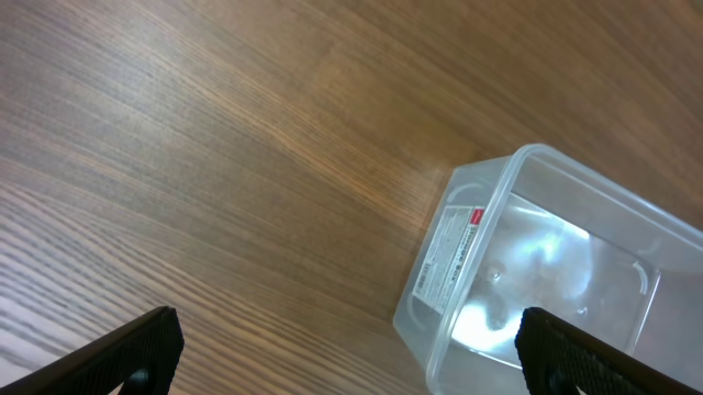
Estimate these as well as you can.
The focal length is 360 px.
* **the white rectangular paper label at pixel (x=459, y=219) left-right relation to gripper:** Right.
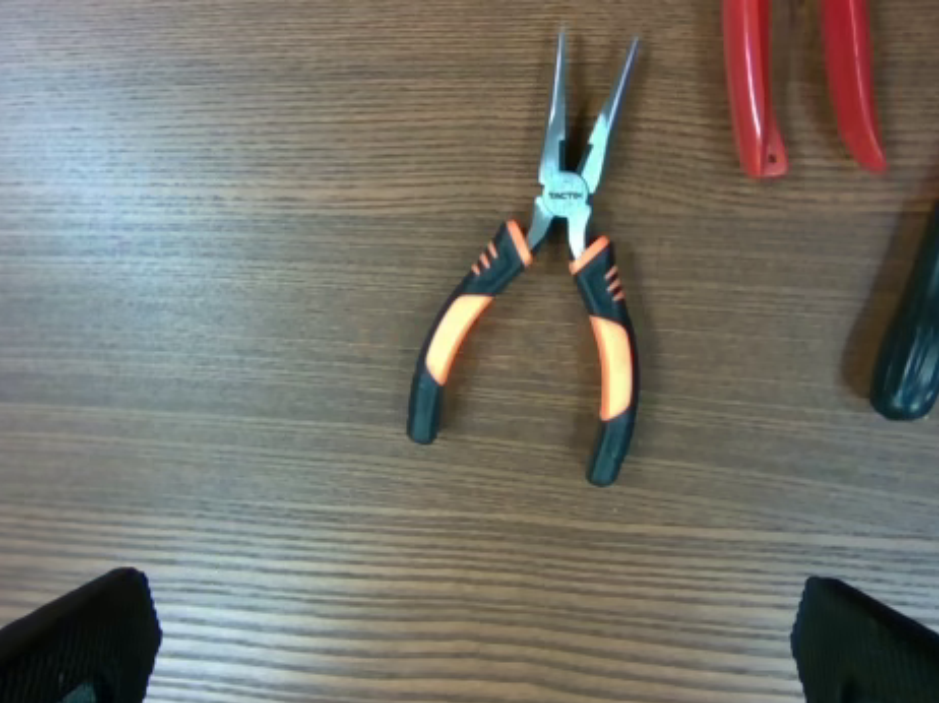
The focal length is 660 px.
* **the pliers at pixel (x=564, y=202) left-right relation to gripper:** Right.
